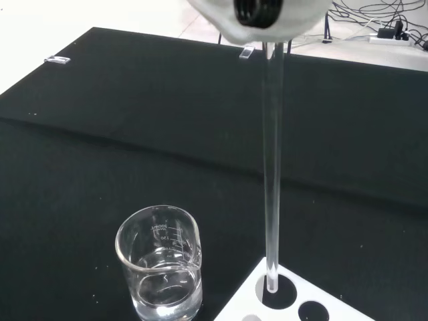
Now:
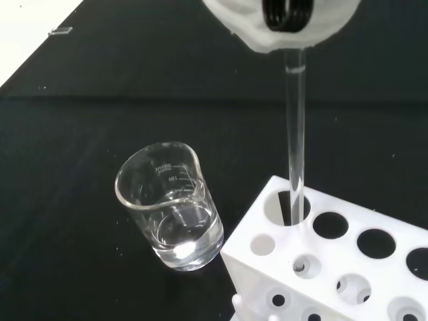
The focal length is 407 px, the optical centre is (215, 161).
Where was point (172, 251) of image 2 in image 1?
[155, 310]
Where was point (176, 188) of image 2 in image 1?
[165, 246]
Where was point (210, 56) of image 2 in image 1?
[204, 117]
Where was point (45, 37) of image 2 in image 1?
[41, 63]
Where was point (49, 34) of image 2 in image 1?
[45, 60]
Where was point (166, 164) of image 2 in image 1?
[163, 224]
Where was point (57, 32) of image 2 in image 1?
[53, 60]
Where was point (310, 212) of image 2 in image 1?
[296, 299]
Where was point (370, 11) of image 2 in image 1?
[351, 105]
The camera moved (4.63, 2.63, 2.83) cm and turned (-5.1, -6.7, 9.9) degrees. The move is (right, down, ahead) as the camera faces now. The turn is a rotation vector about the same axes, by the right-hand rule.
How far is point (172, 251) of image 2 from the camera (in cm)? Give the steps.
Match in image 1: (155, 310)
Lens distortion: small
Corrected for the turn = (155, 310) rotated by (5.1, 6.7, -9.9) degrees = (226, 273)
Disparity in x = 226 - 172 = 54 px
Pixels from centre = 226 - 215 = 11 px
Depth = (focal length * move right - pixels from centre * move ahead) / disparity = (407 * 4.63 - 11 * 2.83) / 54 = (1884.41 - 31.13) / 54 = 1853.28 / 54 = 34.3 cm
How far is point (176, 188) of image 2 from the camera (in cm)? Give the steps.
Match in image 1: (165, 246)
Lens distortion: small
Corrected for the turn = (165, 246) rotated by (5.1, 6.7, -9.9) degrees = (225, 212)
Disparity in x = 225 - 176 = 49 px
Pixels from centre = 225 - 215 = 10 px
Depth = (focal length * move right - pixels from centre * move ahead) / disparity = (407 * 4.63 - 10 * 2.83) / 49 = (1884.41 - 28.3) / 49 = 1856.11 / 49 = 37.9 cm
